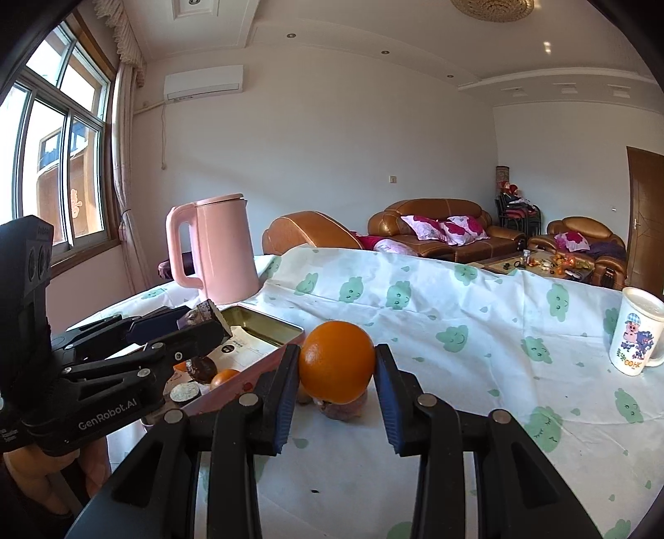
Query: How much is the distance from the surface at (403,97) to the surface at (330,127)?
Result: I get 120 cm.
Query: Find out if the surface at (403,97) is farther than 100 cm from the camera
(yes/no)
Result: yes
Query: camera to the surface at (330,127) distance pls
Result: I'd estimate 236 cm.
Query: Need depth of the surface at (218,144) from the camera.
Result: Somewhere near 198 cm.
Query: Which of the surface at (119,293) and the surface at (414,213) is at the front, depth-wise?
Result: Closer: the surface at (119,293)
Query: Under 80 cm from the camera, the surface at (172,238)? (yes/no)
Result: yes
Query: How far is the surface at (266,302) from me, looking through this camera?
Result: I'd estimate 44 cm.
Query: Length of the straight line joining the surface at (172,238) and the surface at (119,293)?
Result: Around 175 cm, point to point.
